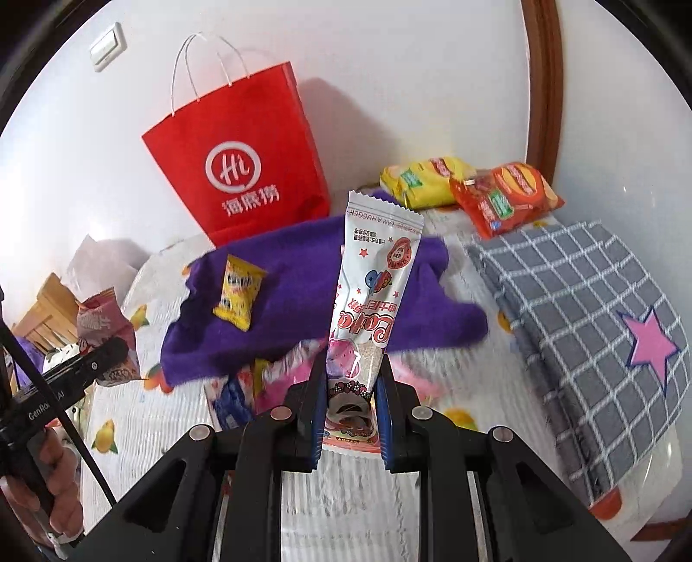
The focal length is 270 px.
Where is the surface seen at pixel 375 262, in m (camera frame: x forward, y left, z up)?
(0.095, -0.009, 0.011)

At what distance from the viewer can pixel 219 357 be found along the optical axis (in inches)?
10.48

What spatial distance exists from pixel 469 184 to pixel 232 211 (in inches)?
14.63

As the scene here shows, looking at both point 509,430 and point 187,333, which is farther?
point 187,333

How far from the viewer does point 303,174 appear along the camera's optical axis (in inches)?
14.17

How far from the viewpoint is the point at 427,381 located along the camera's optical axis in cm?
23.9

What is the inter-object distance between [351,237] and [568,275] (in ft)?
1.01

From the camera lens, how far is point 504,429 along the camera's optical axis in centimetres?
6.4

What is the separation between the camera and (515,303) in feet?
0.78

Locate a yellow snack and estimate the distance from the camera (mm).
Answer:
[238, 291], 313 mm

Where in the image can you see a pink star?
(655, 346)

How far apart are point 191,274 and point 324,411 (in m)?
0.38

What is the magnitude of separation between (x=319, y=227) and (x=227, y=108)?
0.22 m

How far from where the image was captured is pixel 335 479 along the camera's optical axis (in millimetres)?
194

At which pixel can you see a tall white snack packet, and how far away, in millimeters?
(373, 281), 97 millimeters

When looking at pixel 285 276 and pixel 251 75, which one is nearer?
pixel 251 75

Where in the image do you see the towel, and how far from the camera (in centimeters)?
[303,303], 33.1 centimeters

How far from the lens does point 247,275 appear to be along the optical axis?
1.080 ft

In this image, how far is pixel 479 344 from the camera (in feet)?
0.82

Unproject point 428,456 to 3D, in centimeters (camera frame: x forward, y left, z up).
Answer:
(5.9, -2.1, -4.3)

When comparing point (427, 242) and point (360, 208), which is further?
point (427, 242)
